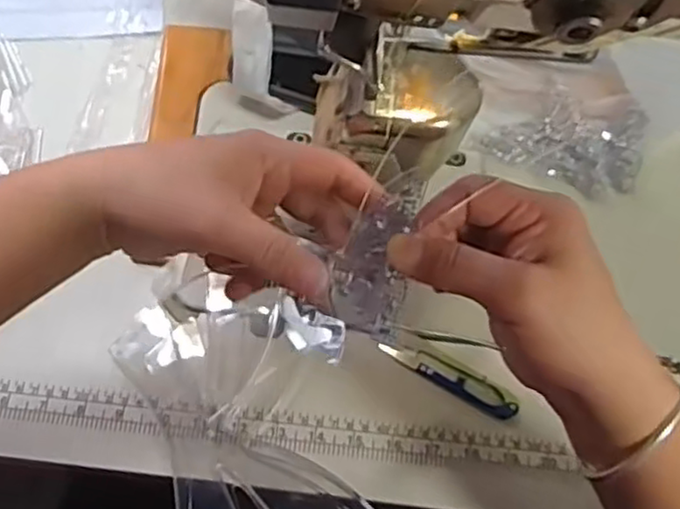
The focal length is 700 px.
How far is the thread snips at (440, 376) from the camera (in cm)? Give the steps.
Edges: (384, 342), (515, 416)
Real size ≈ 10.3 cm
Size in pixels = √((515 − 384)² + (416 − 342)²) = 150 px
Distance from the camera = focal length × real size / size in pixels = 700 × 10.3 / 150 = 48.1 cm
